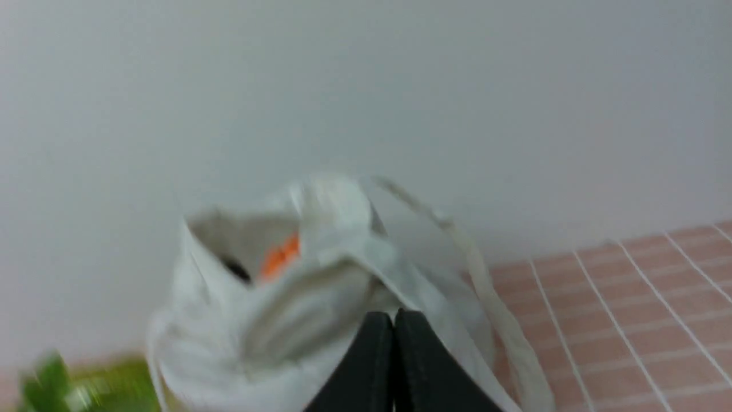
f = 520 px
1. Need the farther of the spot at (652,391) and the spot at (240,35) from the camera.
The spot at (240,35)
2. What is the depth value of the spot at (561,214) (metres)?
Approximately 0.574 metres
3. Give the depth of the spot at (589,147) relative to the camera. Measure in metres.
Approximately 0.538 metres
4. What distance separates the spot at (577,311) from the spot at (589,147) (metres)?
Approximately 0.179 metres
